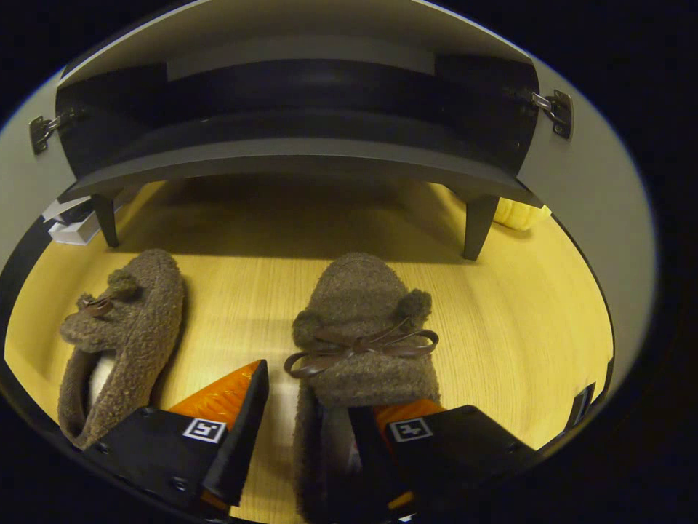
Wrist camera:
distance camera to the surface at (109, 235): 174 millimeters
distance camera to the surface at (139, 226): 222 millimeters
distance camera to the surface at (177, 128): 207 millimeters
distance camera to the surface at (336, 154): 138 millimeters
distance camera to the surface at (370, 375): 99 millimeters
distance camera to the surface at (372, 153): 148 millimeters
